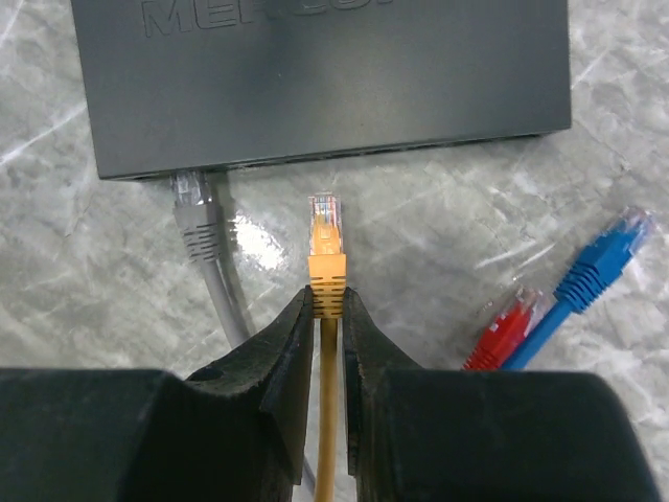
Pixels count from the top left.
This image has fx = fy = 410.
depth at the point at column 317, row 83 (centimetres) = 13.3
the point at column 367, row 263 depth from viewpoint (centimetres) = 16.3
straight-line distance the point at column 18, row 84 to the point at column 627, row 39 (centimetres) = 23.6
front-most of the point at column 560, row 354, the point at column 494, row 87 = point at column 494, row 87
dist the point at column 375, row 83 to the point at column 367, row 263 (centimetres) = 6.7
